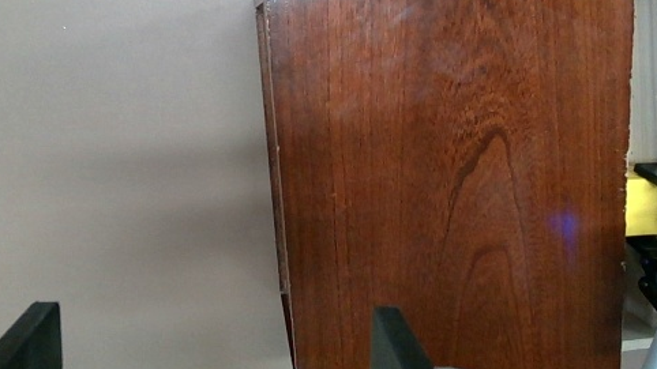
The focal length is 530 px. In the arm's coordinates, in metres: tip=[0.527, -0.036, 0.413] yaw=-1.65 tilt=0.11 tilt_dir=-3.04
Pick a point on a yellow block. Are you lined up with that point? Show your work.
Yellow block: at (645, 199)
Spot straight below the gripper: (233, 99)
Offset right in the picture ≈ 0.334 m
Offset up in the picture ≈ -0.062 m
Picture right, in the arm's axes = (cos(yaw), sin(yaw)) = (cos(-1.65), sin(-1.65)) = (-0.079, -0.997)
Picture up, in the arm's axes = (-sin(yaw), cos(yaw)) = (0.997, -0.079)
Move = offset right × picture right + offset up × picture up = 0.334 × (-0.079, -0.997) + (-0.062) × (0.997, -0.079) = (-0.088, -0.328) m
Target = tip + move = (0.527, -0.036) + (-0.088, -0.328) = (0.439, -0.364) m
Length of the move = √((-0.088)² + (-0.328)²) = 0.340 m
Lined up (within 0.02 m)? 0.340 ≥ 0.02, so no
